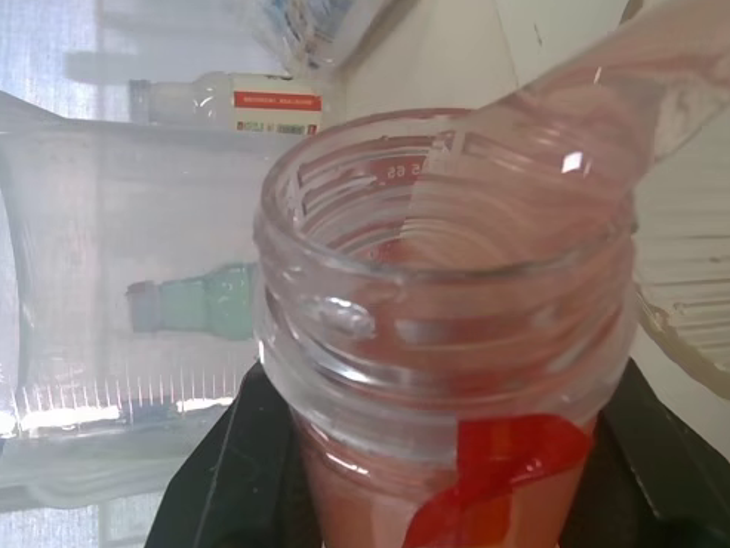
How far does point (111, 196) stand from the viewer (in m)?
0.237

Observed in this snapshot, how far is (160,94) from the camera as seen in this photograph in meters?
0.513

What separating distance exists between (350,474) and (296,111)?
49.7cm

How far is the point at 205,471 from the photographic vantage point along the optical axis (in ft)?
0.200

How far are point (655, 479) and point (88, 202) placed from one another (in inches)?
9.02

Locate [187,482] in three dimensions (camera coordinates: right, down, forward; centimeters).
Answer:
(-1.9, 2.2, 6.1)

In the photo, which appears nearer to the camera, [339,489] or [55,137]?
[339,489]

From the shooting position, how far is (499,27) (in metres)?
0.289

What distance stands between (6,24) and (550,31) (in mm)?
753

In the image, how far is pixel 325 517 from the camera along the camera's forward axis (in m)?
0.067

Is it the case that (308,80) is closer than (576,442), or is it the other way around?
(576,442)

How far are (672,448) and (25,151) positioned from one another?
0.254 meters

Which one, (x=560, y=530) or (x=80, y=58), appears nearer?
(x=560, y=530)

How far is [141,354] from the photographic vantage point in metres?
0.231

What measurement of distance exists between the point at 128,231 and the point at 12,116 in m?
0.075

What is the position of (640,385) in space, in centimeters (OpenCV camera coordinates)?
(3.2, 1.3, 6.8)

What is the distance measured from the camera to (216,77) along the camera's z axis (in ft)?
1.737

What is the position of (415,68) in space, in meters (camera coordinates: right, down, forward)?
(0.032, -0.134, 0.387)

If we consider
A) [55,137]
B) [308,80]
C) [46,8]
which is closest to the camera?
[55,137]

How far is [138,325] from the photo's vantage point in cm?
23.0

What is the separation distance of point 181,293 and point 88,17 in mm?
699

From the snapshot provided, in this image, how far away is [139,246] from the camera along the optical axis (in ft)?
0.764

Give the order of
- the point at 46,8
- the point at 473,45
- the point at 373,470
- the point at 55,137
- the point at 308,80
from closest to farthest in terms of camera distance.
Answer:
1. the point at 373,470
2. the point at 55,137
3. the point at 473,45
4. the point at 308,80
5. the point at 46,8
